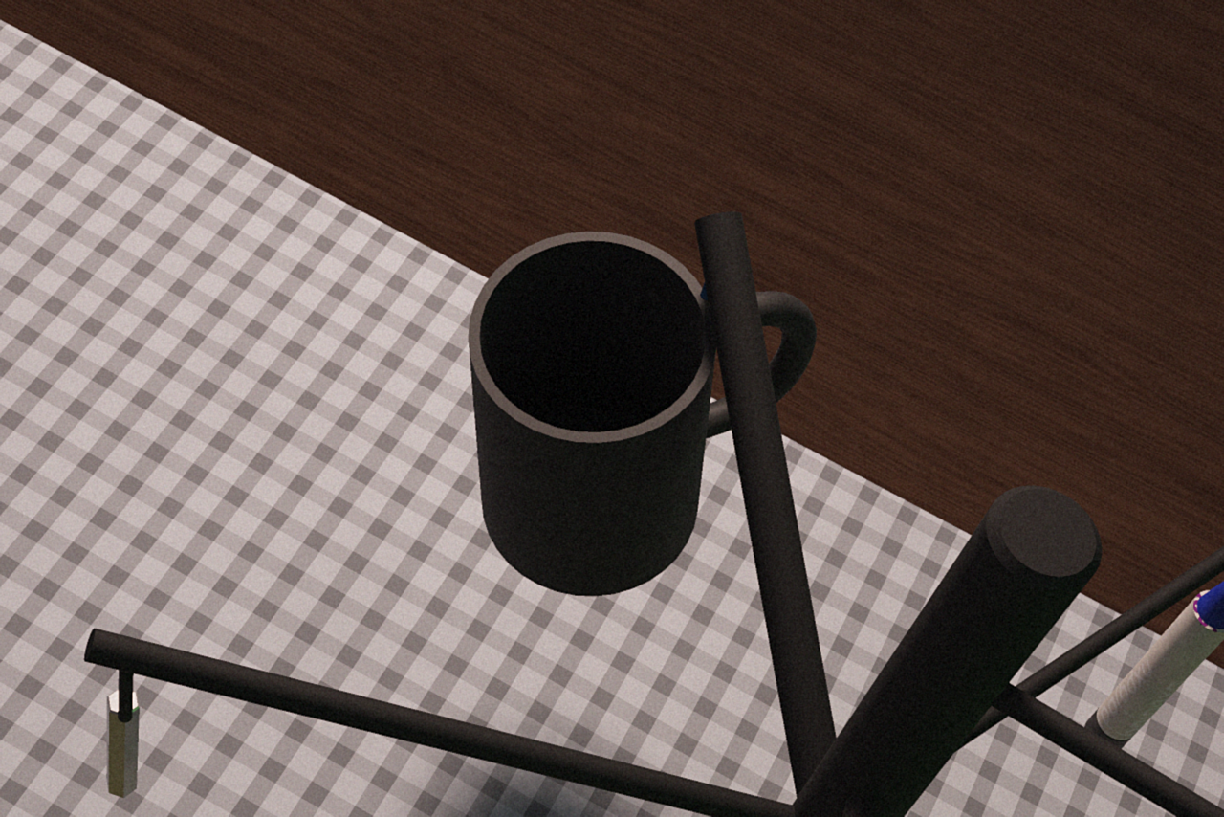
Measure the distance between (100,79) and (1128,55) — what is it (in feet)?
5.280

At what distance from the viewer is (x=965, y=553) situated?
41.7cm

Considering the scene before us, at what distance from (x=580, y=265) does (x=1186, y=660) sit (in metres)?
0.214

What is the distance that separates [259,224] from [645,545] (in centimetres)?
28.2

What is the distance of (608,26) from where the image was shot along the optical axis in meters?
2.108

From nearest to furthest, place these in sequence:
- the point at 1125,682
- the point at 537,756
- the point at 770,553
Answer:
the point at 537,756 < the point at 770,553 < the point at 1125,682

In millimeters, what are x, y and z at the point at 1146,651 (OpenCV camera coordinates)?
(200, 91, 786)

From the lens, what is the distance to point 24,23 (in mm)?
1959

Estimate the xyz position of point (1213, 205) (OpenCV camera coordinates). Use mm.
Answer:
(614, -207, 2138)

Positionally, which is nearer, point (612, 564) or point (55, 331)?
point (612, 564)

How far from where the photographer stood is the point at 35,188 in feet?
2.633

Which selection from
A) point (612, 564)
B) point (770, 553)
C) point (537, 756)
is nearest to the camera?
point (537, 756)

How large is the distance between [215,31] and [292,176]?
122.6 cm

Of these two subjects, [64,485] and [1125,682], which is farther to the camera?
[64,485]

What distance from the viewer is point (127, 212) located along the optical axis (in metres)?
0.805

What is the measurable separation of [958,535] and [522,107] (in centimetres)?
129.0

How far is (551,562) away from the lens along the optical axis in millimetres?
605

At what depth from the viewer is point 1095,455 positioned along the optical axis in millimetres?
1925

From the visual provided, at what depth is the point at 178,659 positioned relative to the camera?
461mm

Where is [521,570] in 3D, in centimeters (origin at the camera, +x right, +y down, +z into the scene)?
(-2.7, 4.8, 62.1)

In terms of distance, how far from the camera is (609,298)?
1.953ft

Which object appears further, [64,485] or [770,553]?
[64,485]

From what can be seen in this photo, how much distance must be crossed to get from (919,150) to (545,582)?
5.073 ft
